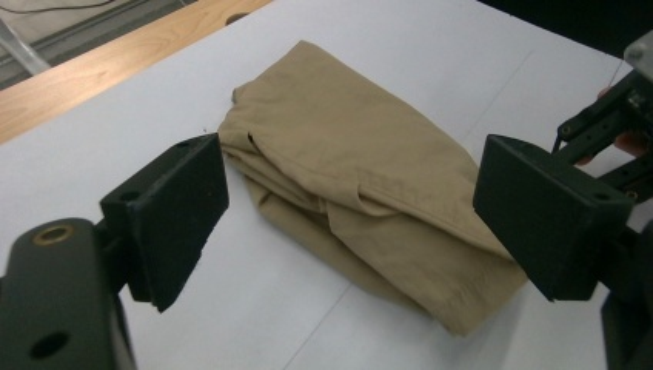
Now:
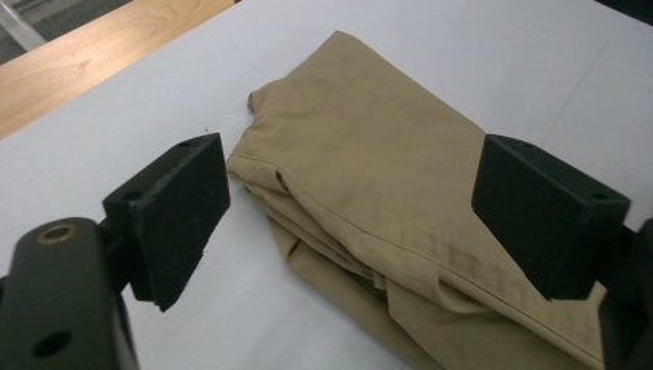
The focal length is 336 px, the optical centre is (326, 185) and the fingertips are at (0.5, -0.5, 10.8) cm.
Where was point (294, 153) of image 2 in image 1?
[265, 125]
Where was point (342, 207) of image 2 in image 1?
[297, 156]
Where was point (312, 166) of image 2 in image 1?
[278, 133]
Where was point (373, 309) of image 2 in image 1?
[323, 239]
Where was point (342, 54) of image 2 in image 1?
[304, 57]
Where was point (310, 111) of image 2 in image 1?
[279, 98]
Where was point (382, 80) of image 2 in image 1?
[335, 75]
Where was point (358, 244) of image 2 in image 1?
[306, 179]
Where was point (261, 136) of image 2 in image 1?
[238, 114]
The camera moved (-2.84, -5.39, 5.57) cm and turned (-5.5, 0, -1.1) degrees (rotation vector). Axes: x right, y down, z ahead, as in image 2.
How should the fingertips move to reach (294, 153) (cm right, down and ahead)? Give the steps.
In image 1: (265, 125)
Lens distortion: small
Without the rotation = (265, 125) rotated by (5.5, 0, 1.1) degrees = (265, 90)
Disparity in y = 90 - 153 = -63 px
Pixels from centre = 90 - 185 = -95 px
Depth = (focal length * move down - pixels from centre * move ahead) / disparity = (336 * (-5.39) - (-95) * 5.57) / (-63) = (-1811.04 - (-529.15)) / (-63) = -1281.89 / (-63) = 20.3 cm
Right of the camera = (x - centre x) * depth / focal length = (294 - 326) * 20.3 / 336 = -1.9 cm
Down from the camera = (y - centre y) * depth / focal length = (153 - 185) * 20.3 / 336 = -1.9 cm
Offset = (right, down, depth) - fingertips = (-1.9, -1.9, 20.3) - (0.5, -0.5, 10.8) = (-2.4, -1.4, 9.5) cm
Between the fingers? no
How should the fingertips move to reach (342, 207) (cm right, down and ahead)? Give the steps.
In image 1: (297, 156)
Lens distortion: small
Without the rotation = (297, 156) rotated by (5.5, 0, 1.1) degrees = (298, 123)
Disparity in y = 123 - 207 = -84 px
Pixels from centre = 123 - 185 = -62 px
Depth = (focal length * move down - pixels from centre * move ahead) / disparity = (336 * (-5.39) - (-62) * 5.57) / (-84) = (-1811.04 - (-345.34)) / (-84) = -1465.7 / (-84) = 17.4 cm
Right of the camera = (x - centre x) * depth / focal length = (342 - 326) * 17.4 / 336 = 0.8 cm
Down from the camera = (y - centre y) * depth / focal length = (207 - 185) * 17.4 / 336 = 1.1 cm
Offset = (right, down, depth) - fingertips = (0.8, 1.1, 17.4) - (0.5, -0.5, 10.8) = (0.3, 1.6, 6.6) cm
Between the fingers? no
